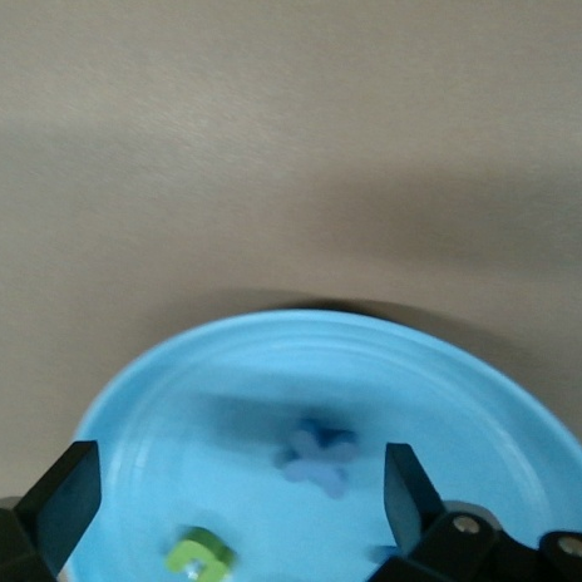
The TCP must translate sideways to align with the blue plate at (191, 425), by 22 millimeters left.
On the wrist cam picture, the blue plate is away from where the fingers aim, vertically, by 5 millimeters up.
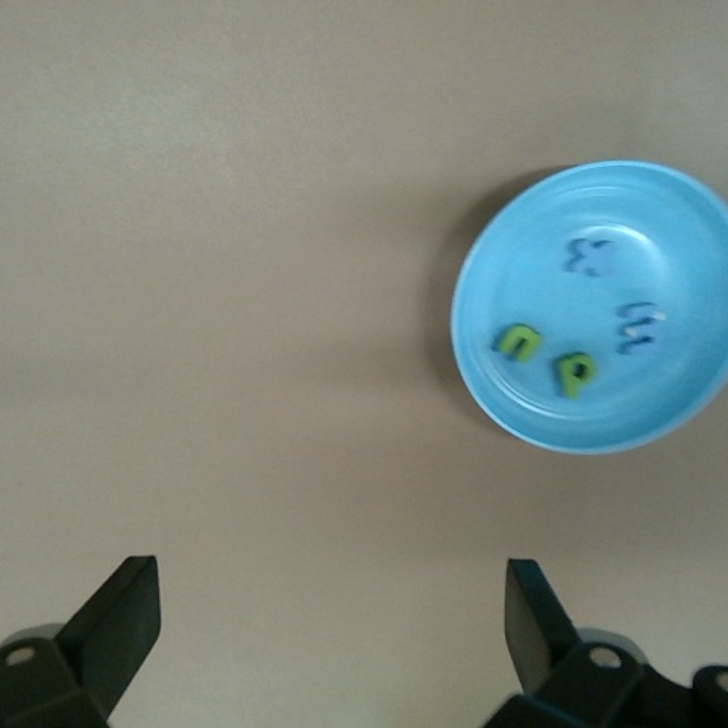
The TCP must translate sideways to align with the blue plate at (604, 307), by 174 millimeters right.
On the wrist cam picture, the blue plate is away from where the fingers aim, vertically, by 85 millimeters up.
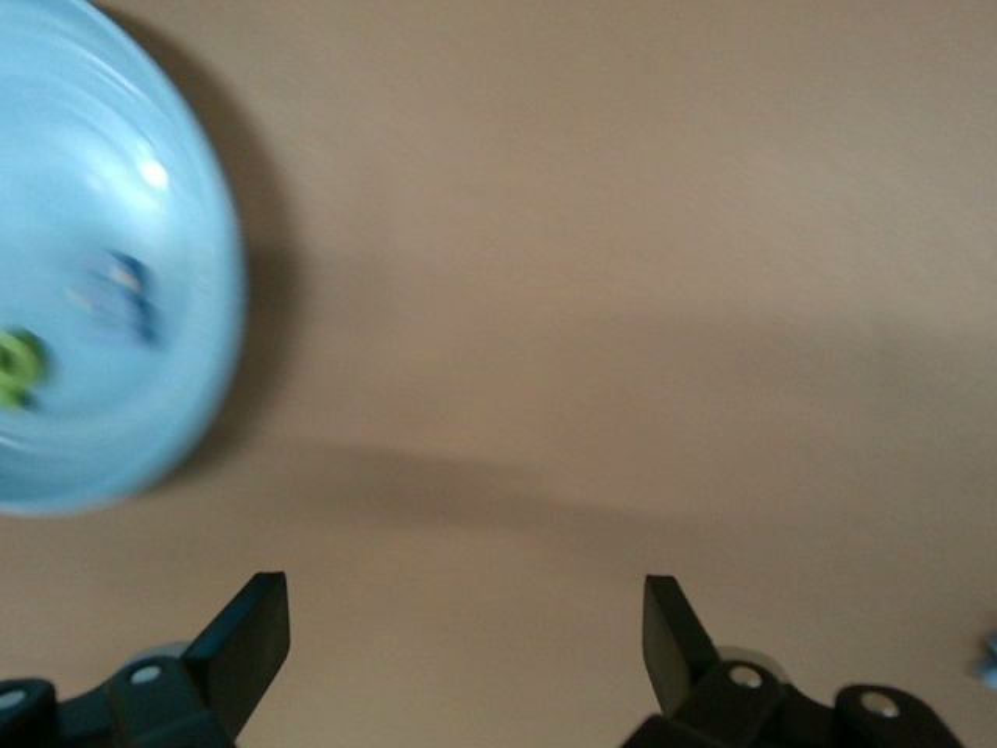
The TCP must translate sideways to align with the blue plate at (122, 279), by 142 millimeters left.
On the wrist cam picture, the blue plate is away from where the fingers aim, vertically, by 96 millimeters up.
